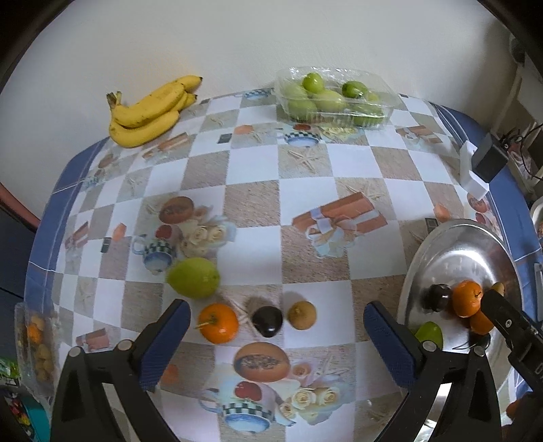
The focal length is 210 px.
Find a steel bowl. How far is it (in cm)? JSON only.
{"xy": [453, 243], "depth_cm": 17.3}
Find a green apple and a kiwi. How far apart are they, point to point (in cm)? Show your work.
Green apple: pixel (326, 100), depth ≈ 23.0 cm
Kiwi: pixel (302, 313), depth ≈ 16.1 cm
Difference in the image plane ≈ 25.1 cm
Depth difference = 23.0 - 16.1 = 6.9 cm
Total distance = √(difference in the image plane² + depth difference²) = √(25.1² + 6.9²) = 26.0 cm
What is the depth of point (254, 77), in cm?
31.9
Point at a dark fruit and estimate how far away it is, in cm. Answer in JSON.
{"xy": [266, 320], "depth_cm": 16.2}
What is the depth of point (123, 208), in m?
0.253
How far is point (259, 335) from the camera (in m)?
0.176
